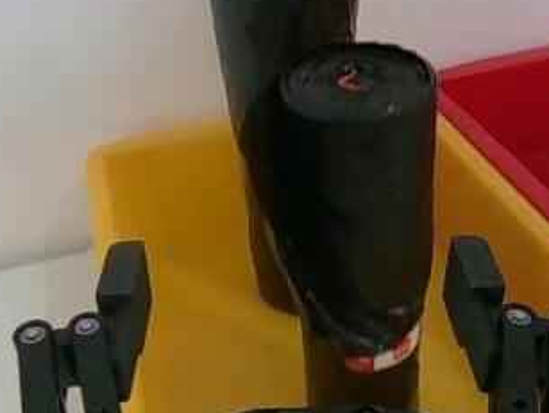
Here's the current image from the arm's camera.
Estimate the distance between the camera and pixel column 474, row 13. Measure in m.
Approx. 0.401 m

What's the distance to pixel column 371, row 301 from the camera position? Measure in m.
Approx. 0.210 m

Please report the distance between the lens and pixel column 365, row 283. Measure in m.
Approx. 0.206 m

Estimate how far from the lens pixel column 458, row 0 is. Measure in m.
Approx. 0.394 m

Please determine how far apart pixel column 458, row 0 and pixel column 77, row 63 are. Measure in m.
Approx. 0.211 m

If you stretched a string from pixel column 365, row 283 straight to pixel column 0, row 354, how long would it be? Measure in m.
Approx. 0.224 m

Guess how far pixel column 369, row 251 is from the lens. Measure in m.
Approx. 0.200 m

